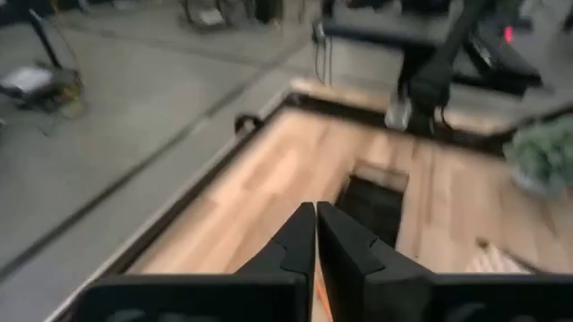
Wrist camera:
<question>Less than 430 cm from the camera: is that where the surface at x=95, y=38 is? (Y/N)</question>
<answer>Y</answer>
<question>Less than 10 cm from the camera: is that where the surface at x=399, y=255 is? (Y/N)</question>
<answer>Y</answer>
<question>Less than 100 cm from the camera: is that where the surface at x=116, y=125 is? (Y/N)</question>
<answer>N</answer>
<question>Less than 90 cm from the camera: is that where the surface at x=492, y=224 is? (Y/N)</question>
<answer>Y</answer>
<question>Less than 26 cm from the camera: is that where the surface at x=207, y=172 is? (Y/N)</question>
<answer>N</answer>
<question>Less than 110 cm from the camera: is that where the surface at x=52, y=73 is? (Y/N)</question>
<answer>N</answer>
